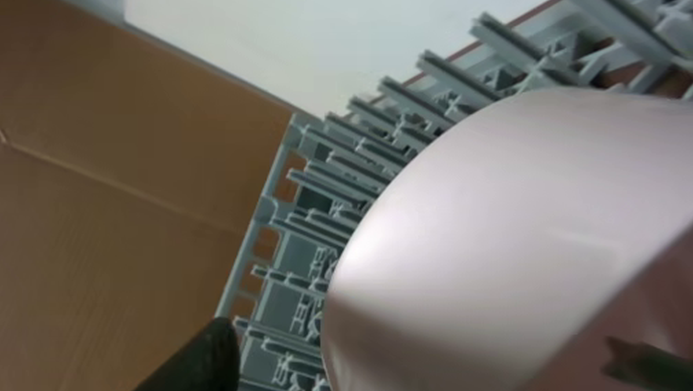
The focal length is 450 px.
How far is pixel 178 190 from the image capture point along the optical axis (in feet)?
2.077

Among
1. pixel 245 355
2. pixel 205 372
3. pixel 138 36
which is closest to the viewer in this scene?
pixel 205 372

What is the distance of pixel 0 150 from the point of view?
53.6 centimetres

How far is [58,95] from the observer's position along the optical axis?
1.867 ft

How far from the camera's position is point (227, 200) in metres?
0.664

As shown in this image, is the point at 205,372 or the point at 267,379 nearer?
the point at 205,372

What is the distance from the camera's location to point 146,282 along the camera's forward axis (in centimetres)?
60.4

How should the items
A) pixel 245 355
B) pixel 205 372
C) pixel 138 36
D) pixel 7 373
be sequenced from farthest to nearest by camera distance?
pixel 138 36 → pixel 7 373 → pixel 245 355 → pixel 205 372

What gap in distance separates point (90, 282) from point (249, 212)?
0.237 meters

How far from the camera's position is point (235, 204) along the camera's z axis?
0.670 metres

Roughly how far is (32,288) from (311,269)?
36.5 centimetres

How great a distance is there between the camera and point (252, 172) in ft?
2.244

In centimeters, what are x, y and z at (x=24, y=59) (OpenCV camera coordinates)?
(-42.5, -17.8, 55.2)

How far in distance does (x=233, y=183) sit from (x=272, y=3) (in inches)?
11.27

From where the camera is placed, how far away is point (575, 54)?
0.937 feet

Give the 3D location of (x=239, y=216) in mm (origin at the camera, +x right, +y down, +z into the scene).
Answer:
(-163, 32, 672)

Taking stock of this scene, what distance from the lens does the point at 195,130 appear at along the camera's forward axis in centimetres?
65.0

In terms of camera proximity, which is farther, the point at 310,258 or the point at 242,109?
the point at 242,109

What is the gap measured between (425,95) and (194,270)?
0.413 m

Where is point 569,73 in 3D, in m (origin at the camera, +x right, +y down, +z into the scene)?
(0.133, -0.073, 0.274)

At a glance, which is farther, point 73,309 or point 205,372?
point 73,309

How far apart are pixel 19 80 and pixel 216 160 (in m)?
0.274

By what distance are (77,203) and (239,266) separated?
26.3 cm
